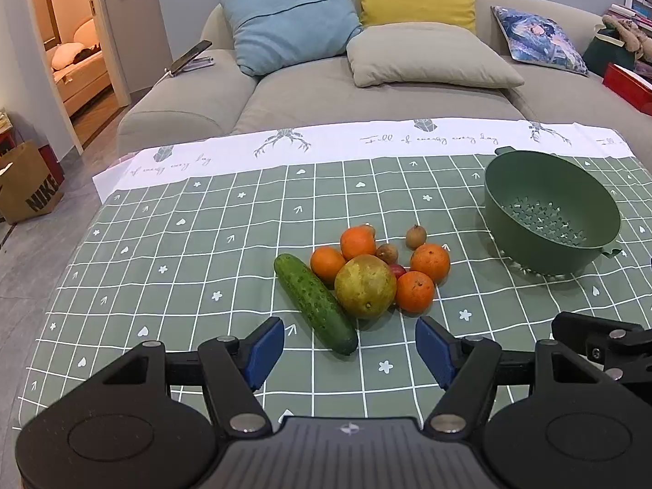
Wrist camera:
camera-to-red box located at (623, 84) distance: 812 mm
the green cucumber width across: 36 mm
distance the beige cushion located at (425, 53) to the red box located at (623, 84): 776 mm
